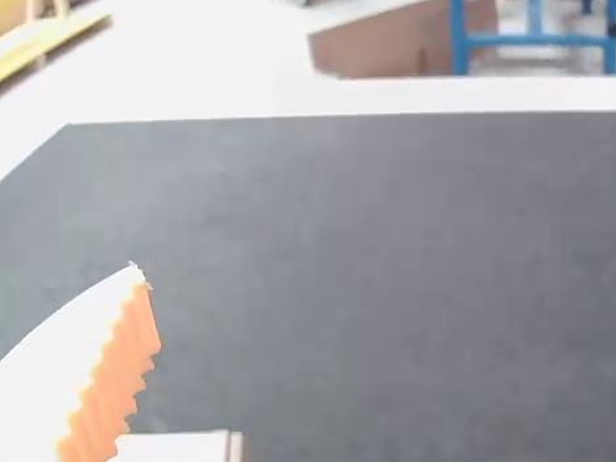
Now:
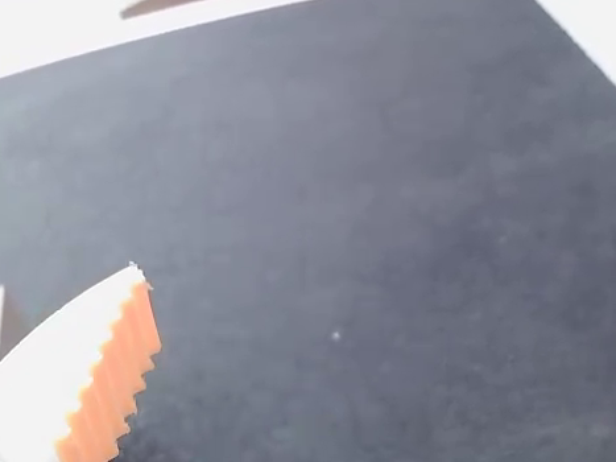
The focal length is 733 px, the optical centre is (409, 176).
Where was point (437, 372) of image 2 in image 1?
out of view
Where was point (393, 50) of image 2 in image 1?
[606, 195]
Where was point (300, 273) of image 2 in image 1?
[503, 437]
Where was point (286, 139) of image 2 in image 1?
[500, 281]
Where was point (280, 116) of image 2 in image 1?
[494, 252]
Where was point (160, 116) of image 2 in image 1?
[371, 219]
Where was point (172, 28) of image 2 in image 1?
[382, 106]
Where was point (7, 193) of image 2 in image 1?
[200, 266]
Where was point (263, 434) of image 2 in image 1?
out of view
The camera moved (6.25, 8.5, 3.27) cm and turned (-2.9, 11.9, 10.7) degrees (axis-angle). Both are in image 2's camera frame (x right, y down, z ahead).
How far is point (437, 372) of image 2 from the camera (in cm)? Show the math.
In image 1: out of view, so can't triangulate
Estimated depth ≈ 35.1 cm
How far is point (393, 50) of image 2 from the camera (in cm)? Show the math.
In image 1: (606, 195)
Lens distortion: too large to triangulate
Estimated depth ≈ 73.1 cm
